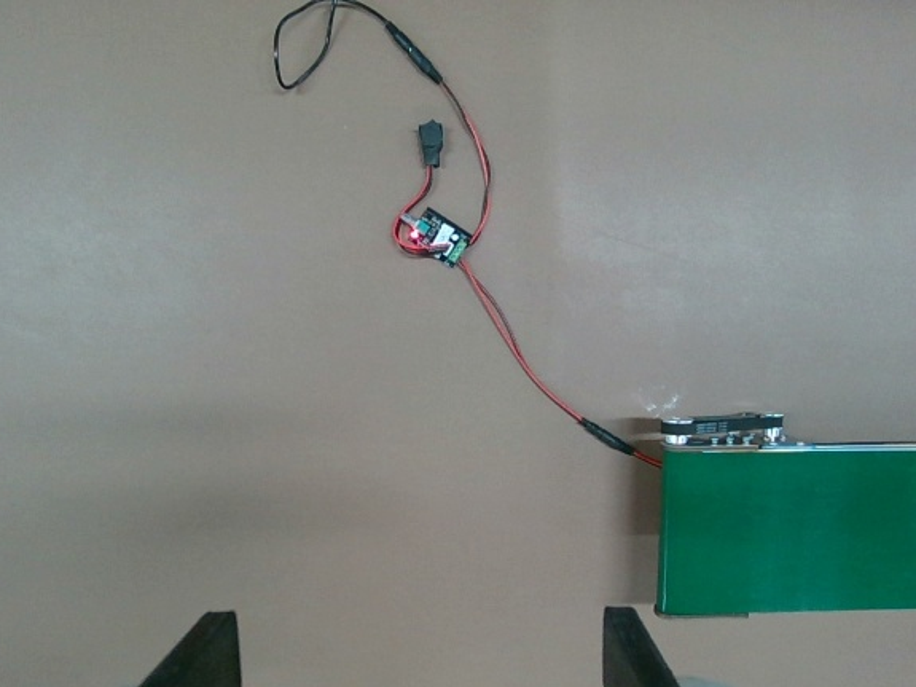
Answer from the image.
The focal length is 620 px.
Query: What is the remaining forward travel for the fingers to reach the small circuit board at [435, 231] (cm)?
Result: about 41.1 cm
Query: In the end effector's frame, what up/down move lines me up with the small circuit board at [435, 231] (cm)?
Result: up: 17.0 cm
